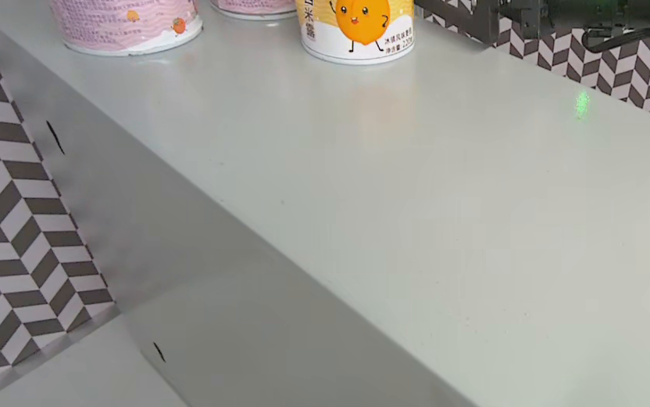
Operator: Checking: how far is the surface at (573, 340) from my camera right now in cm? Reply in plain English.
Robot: Close to 16.8 cm.
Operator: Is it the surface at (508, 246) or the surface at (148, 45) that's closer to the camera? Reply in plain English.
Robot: It's the surface at (508, 246).
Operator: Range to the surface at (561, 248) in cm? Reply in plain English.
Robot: It's 20.0 cm away.
